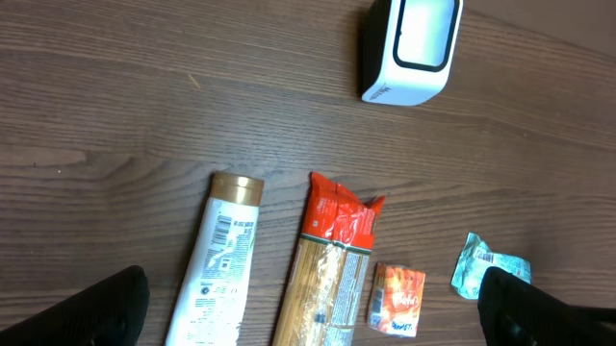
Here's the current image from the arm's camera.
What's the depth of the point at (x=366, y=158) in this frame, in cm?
38.4 cm

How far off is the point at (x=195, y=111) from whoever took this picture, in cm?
32.0 cm

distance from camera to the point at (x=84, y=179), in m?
0.284 m

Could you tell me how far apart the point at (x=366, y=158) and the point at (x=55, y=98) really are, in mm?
321 mm

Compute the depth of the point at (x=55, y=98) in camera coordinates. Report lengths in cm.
28.0 cm

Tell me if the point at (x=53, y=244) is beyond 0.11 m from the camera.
Yes

